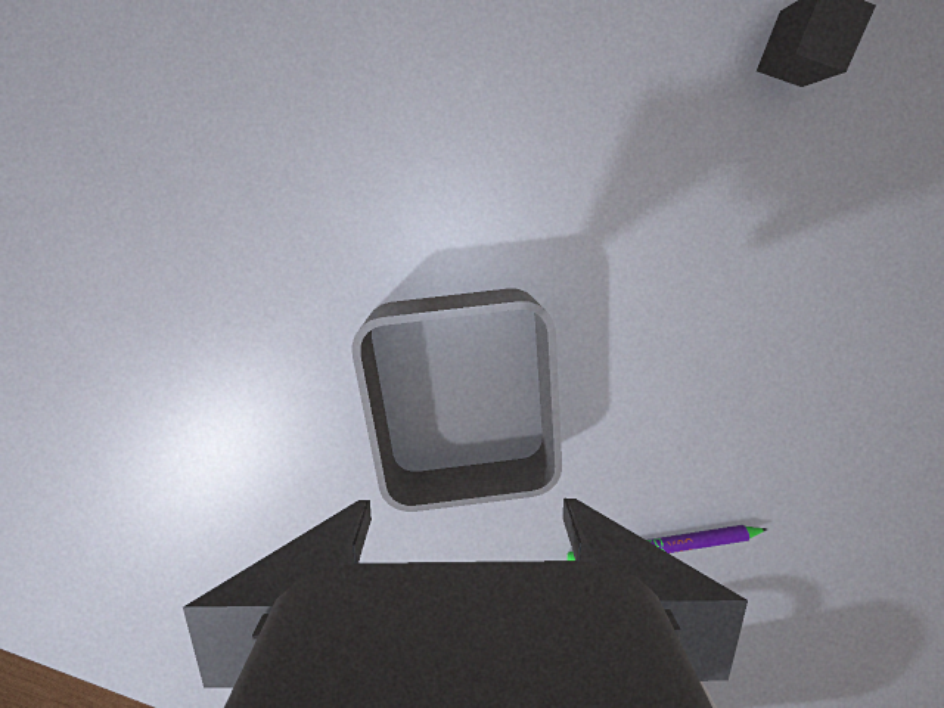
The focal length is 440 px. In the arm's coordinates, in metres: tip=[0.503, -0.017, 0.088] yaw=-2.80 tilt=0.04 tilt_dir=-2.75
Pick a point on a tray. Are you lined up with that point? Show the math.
Tray: pixel (460, 398)
Going straight down, the gripper lands at: (458, 392)
Error right in the picture ≈ 0.001 m
Error up in the picture ≈ -0.003 m
Picture right, in the arm's axes = (cos(yaw), sin(yaw)) = (cos(-2.80), sin(-2.80)) = (-0.942, -0.335)
Picture up, in the arm's axes = (-sin(yaw), cos(yaw)) = (0.335, -0.942)
Move = error right × picture right + error up × picture up = 0.001 × (-0.942, -0.335) + (-0.003) × (0.335, -0.942) = (-0.002, 0.002) m
New position = tip + move = (0.503, -0.017) + (-0.002, 0.002) = (0.501, -0.015) m
Distance to move = √((-0.002)² + 0.002²) = 0.003 m
Lined up (within 0.02 m)? 0.003 < 0.02, so yes
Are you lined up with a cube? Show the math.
Cube: pixel (814, 40)
Going straight down, the gripper lands at: (458, 392)
Error right in the picture ≈ 0.141 m
Error up in the picture ≈ 0.155 m
Picture right, in the arm's axes = (cos(yaw), sin(yaw)) = (cos(-2.80), sin(-2.80)) = (-0.942, -0.335)
Picture up, in the arm's axes = (-sin(yaw), cos(yaw)) = (0.335, -0.942)
Move = error right × picture right + error up × picture up = 0.141 × (-0.942, -0.335) + 0.155 × (0.335, -0.942) = (-0.081, -0.193) m
New position = tip + move = (0.503, -0.017) + (-0.081, -0.193) = (0.422, -0.210) m
Distance to move = √((-0.081)² + (-0.193)²) = 0.209 m
Lined up (within 0.02 m)? 0.209 ≥ 0.02, so no
